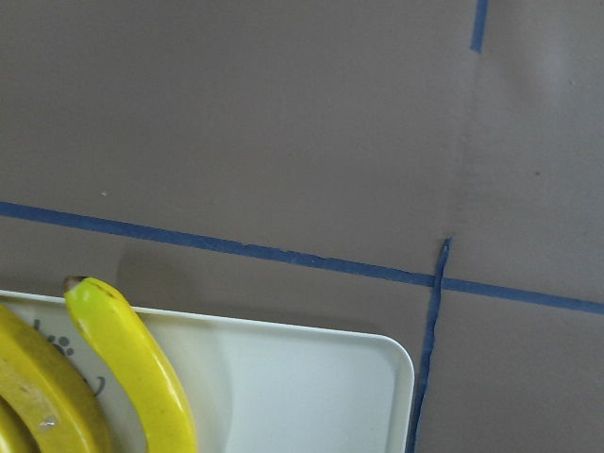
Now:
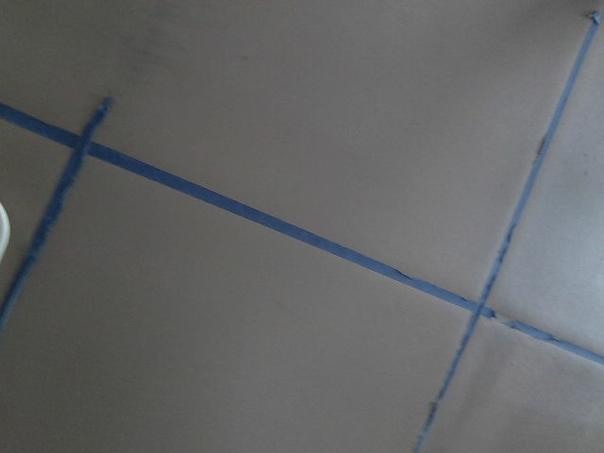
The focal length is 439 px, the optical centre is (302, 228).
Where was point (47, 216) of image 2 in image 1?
[426, 348]
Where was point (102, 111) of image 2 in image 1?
[446, 251]
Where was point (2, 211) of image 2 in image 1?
[402, 353]
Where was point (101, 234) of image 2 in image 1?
[466, 352]
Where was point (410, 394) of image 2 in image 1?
out of view
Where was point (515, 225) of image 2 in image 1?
out of view
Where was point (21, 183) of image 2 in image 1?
[404, 326]
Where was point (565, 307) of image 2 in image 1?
out of view
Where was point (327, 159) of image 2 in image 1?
out of view
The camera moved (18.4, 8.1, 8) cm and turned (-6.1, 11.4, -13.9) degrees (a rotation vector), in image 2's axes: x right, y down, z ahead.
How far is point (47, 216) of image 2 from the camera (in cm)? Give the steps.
Match in image 1: (426, 348)
Lens distortion: small
Without the rotation = (426, 348) rotated by (6.1, -11.4, 13.9) degrees = (310, 311)
Disparity in x = 310 - 47 = 263 px
Pixels from centre = 310 - 302 = 8 px
Depth = (focal length * move right - pixels from centre * move ahead) / disparity = (439 * 18.4 - 8 * 8) / 263 = (8077.6 - 64) / 263 = 8013.6 / 263 = 30.5 cm
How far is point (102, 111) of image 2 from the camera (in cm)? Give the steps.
Match in image 1: (446, 251)
Lens distortion: small
Without the rotation = (446, 251) rotated by (6.1, -11.4, 13.9) degrees = (351, 227)
Disparity in x = 351 - 102 = 249 px
Pixels from centre = 351 - 302 = 49 px
Depth = (focal length * move right - pixels from centre * move ahead) / disparity = (439 * 18.4 - 49 * 8) / 249 = (8077.6 - 392) / 249 = 7685.6 / 249 = 30.9 cm
